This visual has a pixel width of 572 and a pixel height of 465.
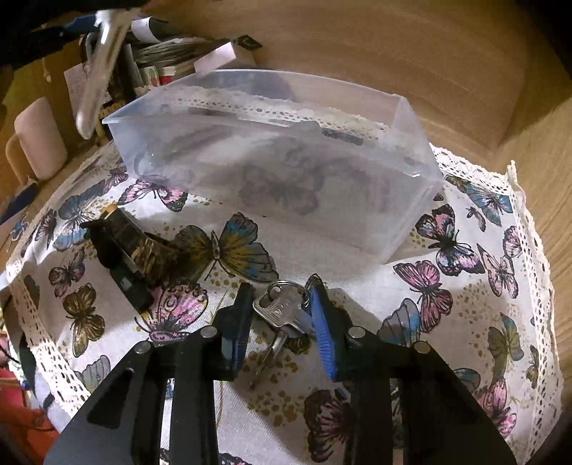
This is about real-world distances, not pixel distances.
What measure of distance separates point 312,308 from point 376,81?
1.083 ft

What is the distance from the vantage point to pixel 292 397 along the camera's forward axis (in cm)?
9.2

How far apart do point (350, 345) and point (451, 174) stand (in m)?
0.27

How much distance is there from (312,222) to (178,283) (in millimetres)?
96

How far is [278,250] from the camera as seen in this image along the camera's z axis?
145mm

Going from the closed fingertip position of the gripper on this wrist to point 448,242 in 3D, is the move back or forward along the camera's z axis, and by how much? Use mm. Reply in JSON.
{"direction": "forward", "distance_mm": 25}

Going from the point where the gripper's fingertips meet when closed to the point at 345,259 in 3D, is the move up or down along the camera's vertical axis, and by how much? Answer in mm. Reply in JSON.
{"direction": "up", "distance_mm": 22}

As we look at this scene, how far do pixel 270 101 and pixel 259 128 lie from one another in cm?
19.5

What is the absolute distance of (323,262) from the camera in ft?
0.46

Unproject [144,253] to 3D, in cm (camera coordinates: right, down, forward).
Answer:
(-9.0, 1.1, 12.6)

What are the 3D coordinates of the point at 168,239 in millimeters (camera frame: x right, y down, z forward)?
(-82, 2, 146)

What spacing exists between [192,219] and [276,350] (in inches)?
4.31

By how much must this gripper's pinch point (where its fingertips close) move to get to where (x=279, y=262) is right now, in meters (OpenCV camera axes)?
(-0.002, -0.020, 0.010)

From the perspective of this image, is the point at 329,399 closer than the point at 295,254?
Yes

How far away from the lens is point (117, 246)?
13.1cm

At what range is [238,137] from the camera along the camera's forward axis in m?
0.11

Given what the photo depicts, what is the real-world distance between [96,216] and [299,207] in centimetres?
19.1

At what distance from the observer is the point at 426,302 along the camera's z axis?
12.3 centimetres

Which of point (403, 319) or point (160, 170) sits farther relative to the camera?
point (160, 170)

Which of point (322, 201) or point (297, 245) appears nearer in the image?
point (322, 201)

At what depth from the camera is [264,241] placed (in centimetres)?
14.8

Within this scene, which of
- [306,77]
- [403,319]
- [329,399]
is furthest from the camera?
[306,77]

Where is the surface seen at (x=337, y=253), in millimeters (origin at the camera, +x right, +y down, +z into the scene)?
(38, 11, 145)

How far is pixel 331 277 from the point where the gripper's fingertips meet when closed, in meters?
0.03

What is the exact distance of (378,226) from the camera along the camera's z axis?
4.83 inches

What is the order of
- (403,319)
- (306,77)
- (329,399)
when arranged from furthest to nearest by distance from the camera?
(306,77), (403,319), (329,399)

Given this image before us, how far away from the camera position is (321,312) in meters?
0.09
